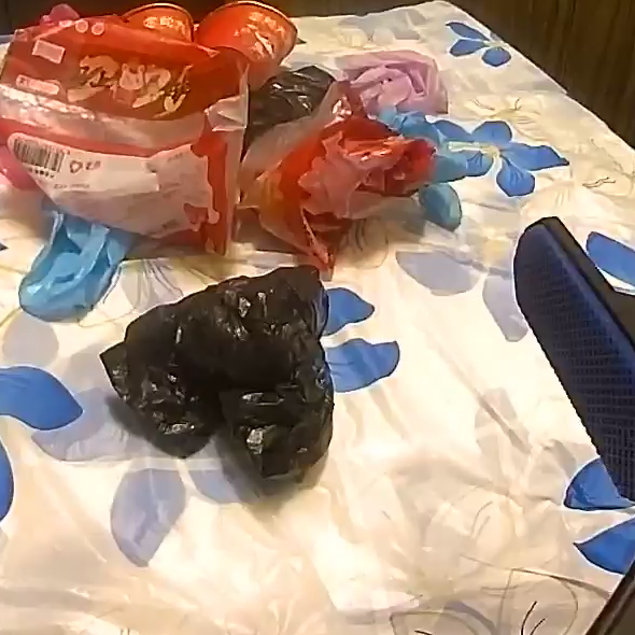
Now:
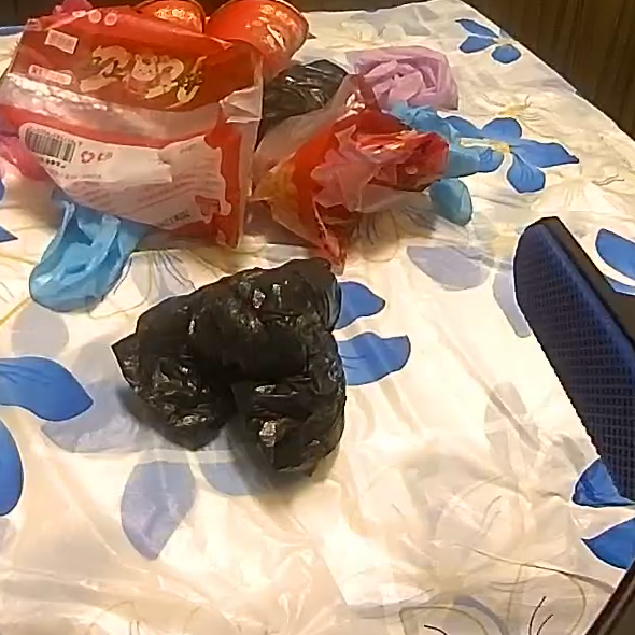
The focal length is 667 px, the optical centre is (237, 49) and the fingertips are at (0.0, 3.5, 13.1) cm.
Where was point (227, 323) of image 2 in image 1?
[213, 331]
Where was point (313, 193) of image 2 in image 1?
[301, 200]
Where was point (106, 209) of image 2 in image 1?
[94, 218]
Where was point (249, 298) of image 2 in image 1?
[234, 307]
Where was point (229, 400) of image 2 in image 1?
[217, 409]
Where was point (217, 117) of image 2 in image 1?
[204, 126]
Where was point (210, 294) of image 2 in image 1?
[197, 302]
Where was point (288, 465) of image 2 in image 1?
[277, 472]
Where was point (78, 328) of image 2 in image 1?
[67, 337]
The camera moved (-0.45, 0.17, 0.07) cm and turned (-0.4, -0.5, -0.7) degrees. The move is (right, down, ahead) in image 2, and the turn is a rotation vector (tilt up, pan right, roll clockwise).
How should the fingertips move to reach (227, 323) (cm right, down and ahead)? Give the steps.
Match in image 1: (213, 331)
Lens distortion: too large to triangulate
Estimated depth ≈ 22.7 cm
Right of the camera ≈ -0.3 cm
Down from the camera ≈ 9.9 cm
From the fingertips = (right, down, depth) - fingertips = (-0.3, 9.9, 22.7) - (0.0, 3.5, 13.1) = (-0.3, 6.4, 9.6) cm
Between the fingers? no
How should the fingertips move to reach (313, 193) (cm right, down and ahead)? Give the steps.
Match in image 1: (301, 200)
Lens distortion: small
Without the rotation = (301, 200) rotated by (0.4, 0.5, 0.7) degrees = (305, 196)
Shift in x = 305 - 313 = -8 px, too small to triangulate
Estimated depth ≈ 32.7 cm
Right of the camera ≈ 3.8 cm
Down from the camera ≈ 7.2 cm
From the fingertips = (right, down, depth) - fingertips = (3.8, 7.2, 32.7) - (0.0, 3.5, 13.1) = (3.8, 3.7, 19.6) cm
Between the fingers? no
